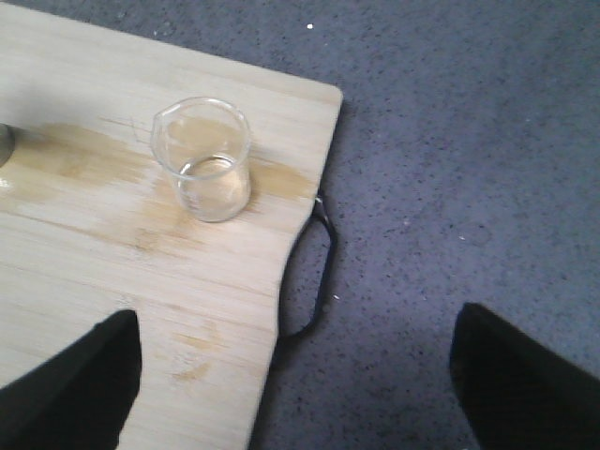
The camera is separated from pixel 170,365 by 0.239 m.
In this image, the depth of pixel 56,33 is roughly 0.322 m.
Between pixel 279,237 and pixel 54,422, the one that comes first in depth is pixel 54,422.
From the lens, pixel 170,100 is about 0.308 m away.
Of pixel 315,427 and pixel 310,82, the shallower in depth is pixel 315,427.
